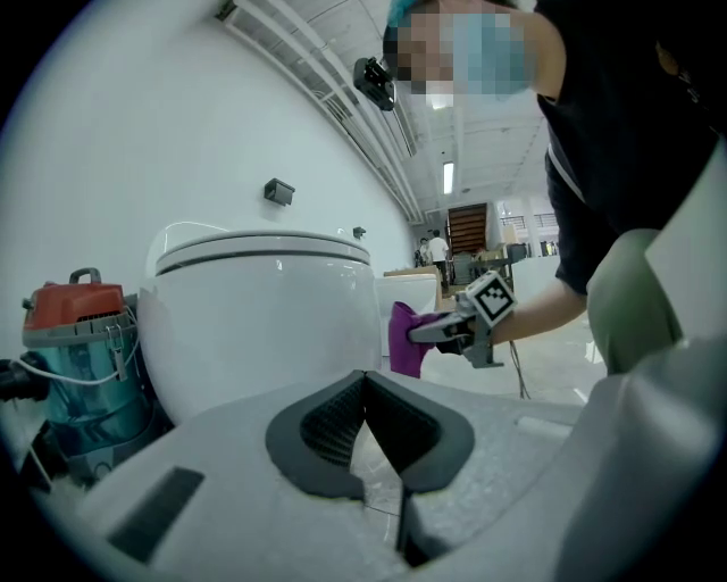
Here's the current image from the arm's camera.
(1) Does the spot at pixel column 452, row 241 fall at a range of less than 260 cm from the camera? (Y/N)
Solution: N
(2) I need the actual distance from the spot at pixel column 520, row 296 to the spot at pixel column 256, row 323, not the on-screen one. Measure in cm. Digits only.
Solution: 311
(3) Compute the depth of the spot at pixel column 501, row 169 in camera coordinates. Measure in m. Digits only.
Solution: 3.07
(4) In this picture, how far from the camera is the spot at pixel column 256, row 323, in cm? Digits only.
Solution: 13
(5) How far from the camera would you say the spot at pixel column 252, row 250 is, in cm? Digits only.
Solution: 13
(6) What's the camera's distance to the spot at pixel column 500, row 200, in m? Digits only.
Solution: 4.39
